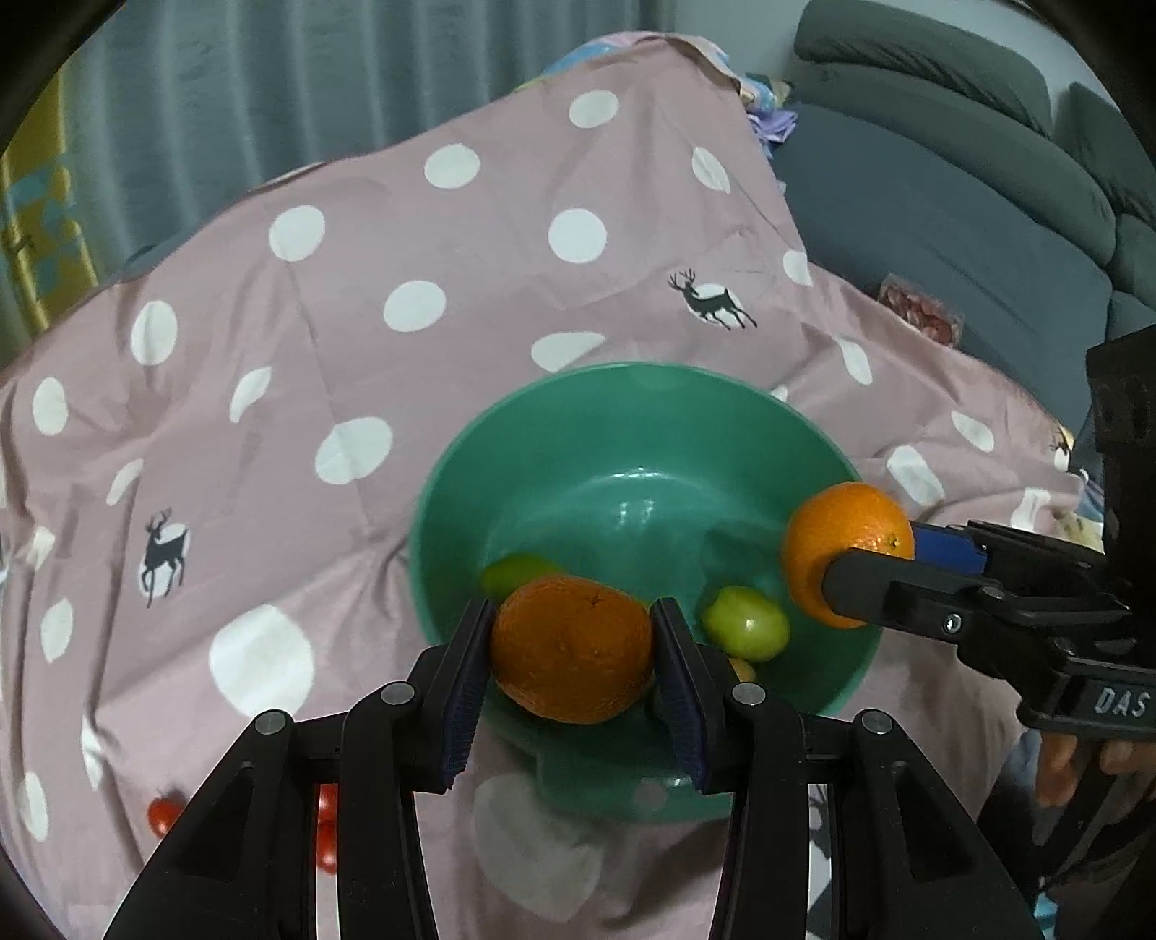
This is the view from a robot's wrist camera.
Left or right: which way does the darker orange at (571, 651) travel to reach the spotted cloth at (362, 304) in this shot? left
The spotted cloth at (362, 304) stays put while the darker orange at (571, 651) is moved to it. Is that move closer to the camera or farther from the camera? farther
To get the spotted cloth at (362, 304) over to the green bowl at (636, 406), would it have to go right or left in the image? right
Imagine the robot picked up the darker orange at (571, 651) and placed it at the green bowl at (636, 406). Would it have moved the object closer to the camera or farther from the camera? farther
